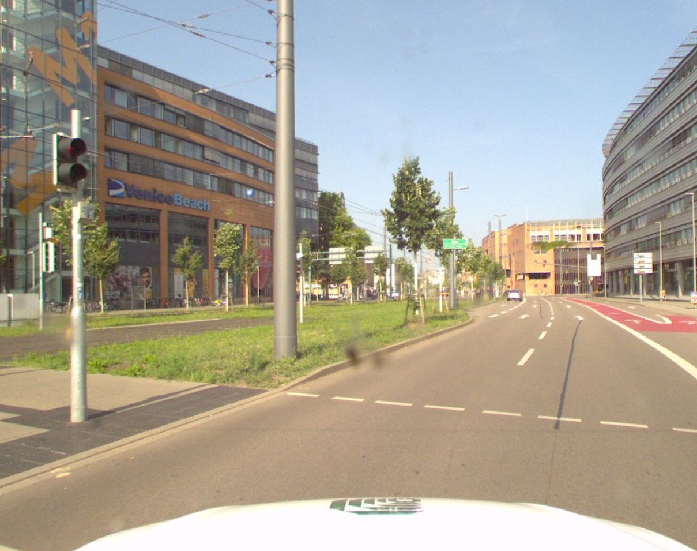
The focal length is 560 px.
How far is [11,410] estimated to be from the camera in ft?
22.3

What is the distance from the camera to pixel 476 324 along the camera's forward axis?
2258cm

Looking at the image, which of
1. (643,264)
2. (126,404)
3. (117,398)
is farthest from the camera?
(643,264)

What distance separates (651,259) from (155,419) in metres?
63.0

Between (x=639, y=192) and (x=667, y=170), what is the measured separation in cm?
1102

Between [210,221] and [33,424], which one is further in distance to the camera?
[210,221]

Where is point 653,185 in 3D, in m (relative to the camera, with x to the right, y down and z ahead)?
(36.43, -10.52, 65.49)

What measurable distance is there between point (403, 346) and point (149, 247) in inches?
2013

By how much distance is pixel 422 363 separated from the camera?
1098 cm

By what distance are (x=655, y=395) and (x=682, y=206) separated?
57877mm

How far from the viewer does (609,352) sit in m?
13.0

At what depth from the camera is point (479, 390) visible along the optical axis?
26.9 feet

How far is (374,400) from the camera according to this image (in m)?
7.47

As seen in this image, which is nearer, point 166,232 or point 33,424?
point 33,424

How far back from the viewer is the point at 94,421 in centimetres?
629

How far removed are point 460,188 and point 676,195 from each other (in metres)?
32.2

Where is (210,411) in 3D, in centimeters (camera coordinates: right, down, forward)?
(-165, 163, 680)

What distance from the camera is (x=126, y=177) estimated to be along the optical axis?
57.4 meters

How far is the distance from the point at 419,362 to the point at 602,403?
14.3ft

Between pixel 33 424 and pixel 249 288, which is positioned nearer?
pixel 33 424

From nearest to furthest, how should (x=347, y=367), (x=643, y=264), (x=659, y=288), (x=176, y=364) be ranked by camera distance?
(x=176, y=364)
(x=347, y=367)
(x=643, y=264)
(x=659, y=288)

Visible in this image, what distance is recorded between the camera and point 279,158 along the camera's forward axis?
11.3 meters

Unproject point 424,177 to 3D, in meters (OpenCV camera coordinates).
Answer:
(2.77, -3.46, 20.19)
